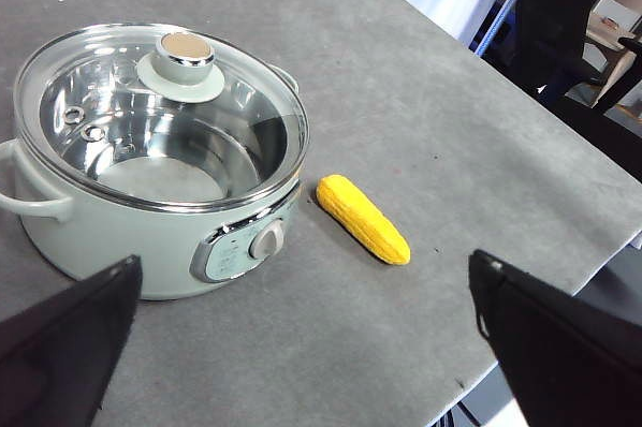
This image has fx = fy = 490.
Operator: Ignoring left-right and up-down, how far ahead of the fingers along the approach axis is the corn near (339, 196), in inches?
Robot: approx. 15.7 inches
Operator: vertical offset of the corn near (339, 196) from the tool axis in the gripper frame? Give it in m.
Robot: 0.153 metres down
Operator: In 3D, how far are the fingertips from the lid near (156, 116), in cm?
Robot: approx. 41.0 centimetres
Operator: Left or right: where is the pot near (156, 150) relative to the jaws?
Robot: left
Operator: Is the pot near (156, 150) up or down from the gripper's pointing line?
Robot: down
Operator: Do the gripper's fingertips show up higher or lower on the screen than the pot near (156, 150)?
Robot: lower
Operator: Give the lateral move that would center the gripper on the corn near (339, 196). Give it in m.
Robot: 0.039 metres to the right
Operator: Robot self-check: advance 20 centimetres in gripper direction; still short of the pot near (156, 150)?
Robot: yes
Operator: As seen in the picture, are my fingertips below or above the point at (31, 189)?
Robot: below
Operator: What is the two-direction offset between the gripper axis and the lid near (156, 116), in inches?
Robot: 6.1 inches to the left; 2.1 inches down
